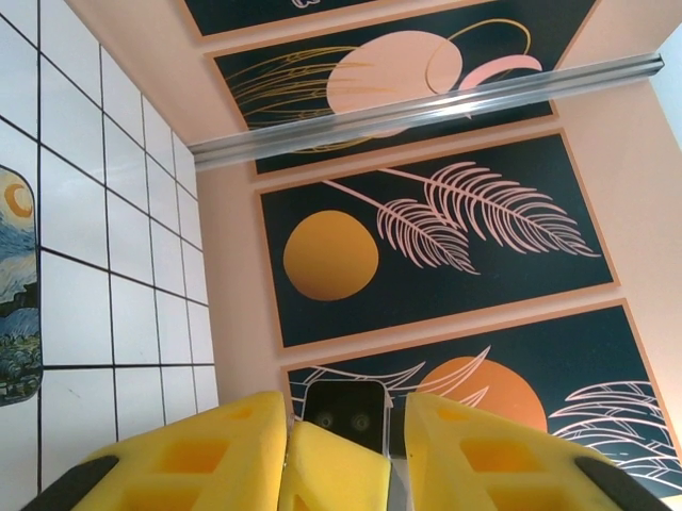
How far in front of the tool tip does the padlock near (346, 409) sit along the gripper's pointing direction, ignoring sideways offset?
Estimated 3.2 inches.
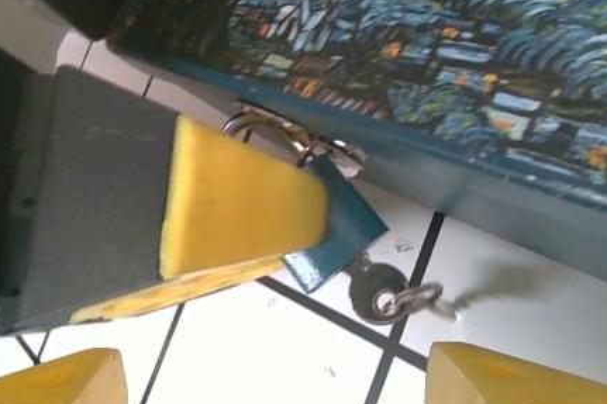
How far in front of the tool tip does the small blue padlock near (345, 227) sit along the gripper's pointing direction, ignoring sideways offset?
Estimated 1.7 inches.
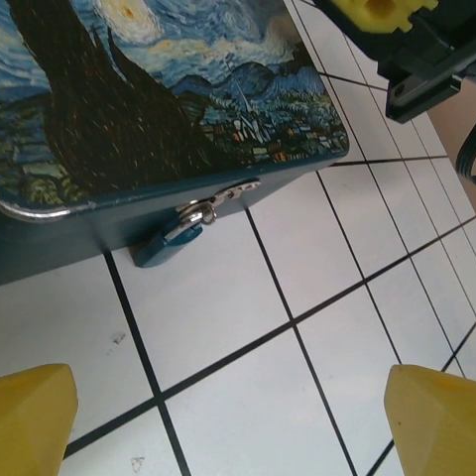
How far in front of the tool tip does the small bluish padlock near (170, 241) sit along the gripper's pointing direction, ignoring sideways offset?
Estimated 3.1 inches.
